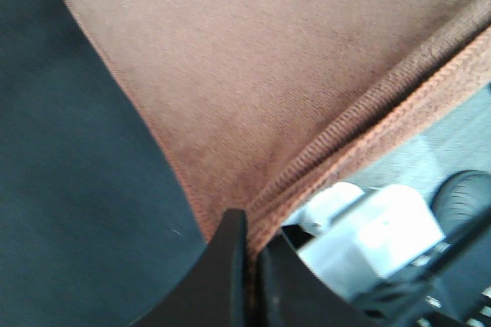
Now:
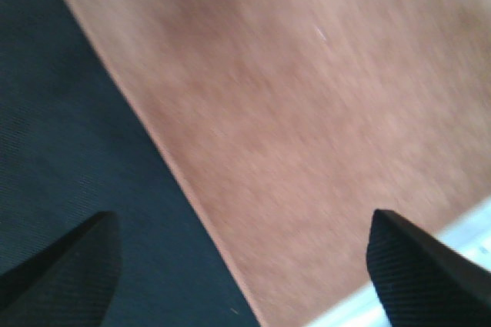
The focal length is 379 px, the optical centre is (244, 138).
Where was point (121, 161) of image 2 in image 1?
[105, 115]
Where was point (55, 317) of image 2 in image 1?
on the gripper
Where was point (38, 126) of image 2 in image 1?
[46, 88]
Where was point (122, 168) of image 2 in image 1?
[106, 120]
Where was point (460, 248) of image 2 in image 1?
[355, 184]
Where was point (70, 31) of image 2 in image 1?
[72, 25]
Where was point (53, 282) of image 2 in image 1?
on the gripper
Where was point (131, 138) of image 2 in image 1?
[112, 99]
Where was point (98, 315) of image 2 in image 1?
on the gripper
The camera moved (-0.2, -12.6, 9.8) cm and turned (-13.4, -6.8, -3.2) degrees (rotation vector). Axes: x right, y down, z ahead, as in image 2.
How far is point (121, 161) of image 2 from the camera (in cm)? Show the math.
Same point in image 1: (105, 115)
Lens distortion: small
With the camera's turn undone = (105, 115) rotated by (13.4, 6.8, 3.2) degrees = (153, 19)
Shift in y = 19 - 161 = -142 px
Pixels from centre = 19 - 138 = -119 px
Depth = (focal length * move down - pixels from centre * move ahead) / shift = (379 * (-12.6) - (-119) * 9.8) / (-142) = (-4775.4 - (-1166.2)) / (-142) = -3609.2 / (-142) = 25.4 cm
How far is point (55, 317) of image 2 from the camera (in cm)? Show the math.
Same point in image 1: it moves with the camera, so can't triangulate
Estimated depth ~ 8.1 cm
